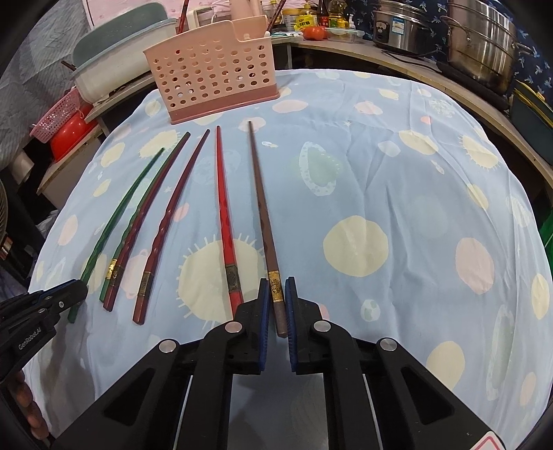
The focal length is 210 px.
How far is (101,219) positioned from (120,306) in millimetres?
122

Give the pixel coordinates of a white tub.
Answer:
[114,69]

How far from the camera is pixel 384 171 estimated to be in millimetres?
172

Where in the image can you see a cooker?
[401, 24]

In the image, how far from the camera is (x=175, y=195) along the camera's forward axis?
7.23 inches

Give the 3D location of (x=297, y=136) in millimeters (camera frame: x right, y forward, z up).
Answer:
(21, 213, 103)

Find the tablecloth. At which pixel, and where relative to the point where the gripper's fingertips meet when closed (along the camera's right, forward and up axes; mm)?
(397,207), offset (93, 21, 56)

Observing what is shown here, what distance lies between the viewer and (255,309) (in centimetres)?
9.3

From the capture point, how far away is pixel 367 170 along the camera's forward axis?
0.17 m

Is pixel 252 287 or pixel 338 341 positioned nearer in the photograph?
pixel 338 341

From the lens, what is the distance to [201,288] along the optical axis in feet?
0.43

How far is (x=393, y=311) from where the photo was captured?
0.361 ft

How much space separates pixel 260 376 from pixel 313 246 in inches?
3.50

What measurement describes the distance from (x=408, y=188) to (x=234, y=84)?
0.888ft

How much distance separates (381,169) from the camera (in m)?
0.17

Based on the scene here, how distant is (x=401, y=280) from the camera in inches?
4.72

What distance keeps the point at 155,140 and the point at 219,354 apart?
31.3cm

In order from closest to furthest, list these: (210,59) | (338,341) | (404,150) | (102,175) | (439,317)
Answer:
(338,341)
(439,317)
(404,150)
(210,59)
(102,175)

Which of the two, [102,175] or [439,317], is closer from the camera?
[439,317]

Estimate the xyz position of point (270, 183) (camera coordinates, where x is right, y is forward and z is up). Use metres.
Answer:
(-0.007, 0.180, 0.042)
